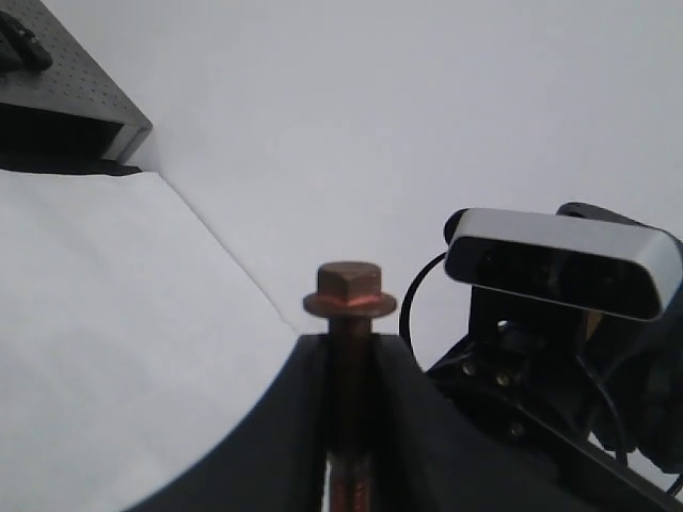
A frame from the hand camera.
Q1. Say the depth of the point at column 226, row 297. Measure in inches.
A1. 28.5

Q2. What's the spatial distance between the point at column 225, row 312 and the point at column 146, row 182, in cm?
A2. 24.7

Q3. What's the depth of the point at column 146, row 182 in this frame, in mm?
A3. 792

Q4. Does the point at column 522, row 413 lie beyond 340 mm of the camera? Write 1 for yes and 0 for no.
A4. 0

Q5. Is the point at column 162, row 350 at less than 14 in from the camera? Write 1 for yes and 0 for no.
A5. 0

